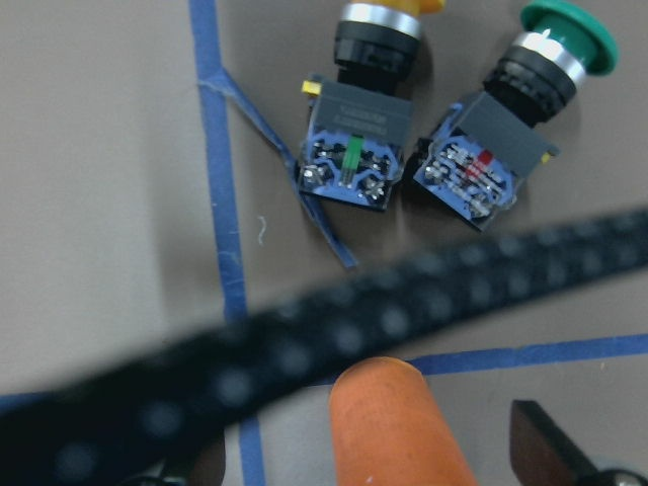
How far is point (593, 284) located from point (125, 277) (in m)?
0.201

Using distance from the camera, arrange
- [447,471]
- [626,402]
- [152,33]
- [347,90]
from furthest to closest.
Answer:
[626,402] > [152,33] > [347,90] > [447,471]

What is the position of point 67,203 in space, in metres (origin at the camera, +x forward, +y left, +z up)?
(0.185, 0.102, 0.017)

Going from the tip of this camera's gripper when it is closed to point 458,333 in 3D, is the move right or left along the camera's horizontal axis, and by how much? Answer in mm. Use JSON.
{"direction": "right", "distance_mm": 46}

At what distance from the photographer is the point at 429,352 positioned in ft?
0.684

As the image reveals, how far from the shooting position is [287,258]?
195 mm

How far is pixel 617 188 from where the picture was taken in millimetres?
200

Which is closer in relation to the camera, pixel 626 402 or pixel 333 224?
pixel 333 224

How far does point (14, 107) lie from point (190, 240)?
0.082 m

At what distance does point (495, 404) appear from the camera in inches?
8.47

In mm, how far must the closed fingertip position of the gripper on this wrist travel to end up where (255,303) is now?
66

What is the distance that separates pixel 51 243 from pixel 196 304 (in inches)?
2.45

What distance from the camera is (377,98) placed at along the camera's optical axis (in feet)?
0.514

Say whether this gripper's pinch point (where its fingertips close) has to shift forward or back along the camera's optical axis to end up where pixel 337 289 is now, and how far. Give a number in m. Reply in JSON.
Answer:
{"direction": "forward", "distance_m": 0.039}

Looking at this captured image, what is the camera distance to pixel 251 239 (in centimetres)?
19.3

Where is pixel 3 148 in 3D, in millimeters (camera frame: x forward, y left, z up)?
(180, 124, 37)

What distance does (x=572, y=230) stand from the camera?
202 mm

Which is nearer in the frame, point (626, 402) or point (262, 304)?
point (262, 304)

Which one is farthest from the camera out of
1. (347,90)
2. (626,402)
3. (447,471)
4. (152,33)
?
(626,402)

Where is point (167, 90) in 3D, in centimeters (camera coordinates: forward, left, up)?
(18.0, 6.1, 5.9)

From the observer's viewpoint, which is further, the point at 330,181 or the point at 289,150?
the point at 289,150

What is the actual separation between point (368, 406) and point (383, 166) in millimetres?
86

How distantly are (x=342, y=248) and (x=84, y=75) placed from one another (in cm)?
12.0

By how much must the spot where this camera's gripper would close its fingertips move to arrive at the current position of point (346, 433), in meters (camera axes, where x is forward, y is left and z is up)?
(0.004, 0.005, -0.009)

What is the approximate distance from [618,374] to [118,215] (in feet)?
0.758

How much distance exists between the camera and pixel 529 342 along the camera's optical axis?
0.211 metres

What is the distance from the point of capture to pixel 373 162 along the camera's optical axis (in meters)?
0.163
